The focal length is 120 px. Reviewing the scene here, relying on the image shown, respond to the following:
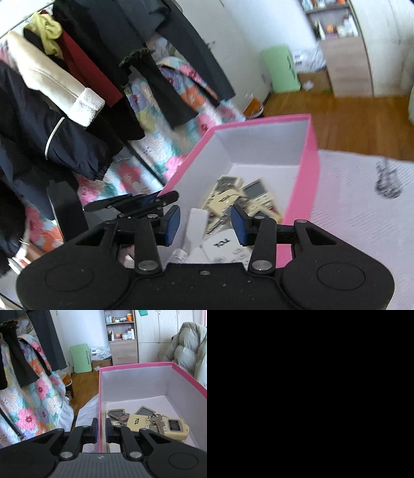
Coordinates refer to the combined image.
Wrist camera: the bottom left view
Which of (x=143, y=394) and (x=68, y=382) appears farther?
(x=68, y=382)

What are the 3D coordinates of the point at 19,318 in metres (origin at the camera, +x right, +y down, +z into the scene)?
(-0.592, -0.542, 0.542)

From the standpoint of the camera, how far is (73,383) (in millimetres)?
2091

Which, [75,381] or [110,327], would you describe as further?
[75,381]

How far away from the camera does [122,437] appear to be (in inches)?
3.07

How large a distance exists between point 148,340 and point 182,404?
5.918ft

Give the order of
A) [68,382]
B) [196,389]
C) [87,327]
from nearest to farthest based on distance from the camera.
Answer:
[196,389], [68,382], [87,327]

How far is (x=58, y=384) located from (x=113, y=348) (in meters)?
1.20

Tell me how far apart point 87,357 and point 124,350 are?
0.78 meters

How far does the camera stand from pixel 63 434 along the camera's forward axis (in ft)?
0.28

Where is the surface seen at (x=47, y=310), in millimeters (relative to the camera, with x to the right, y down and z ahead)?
(-387, -599, 608)

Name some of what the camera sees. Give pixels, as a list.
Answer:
- pink box (136, 364)

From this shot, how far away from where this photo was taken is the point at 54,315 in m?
1.64

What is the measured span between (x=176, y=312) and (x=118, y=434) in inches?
88.27

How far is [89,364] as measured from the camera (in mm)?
2352

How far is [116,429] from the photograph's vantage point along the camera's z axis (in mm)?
97

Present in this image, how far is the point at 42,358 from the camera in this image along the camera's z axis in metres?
0.84

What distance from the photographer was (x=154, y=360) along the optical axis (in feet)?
6.23
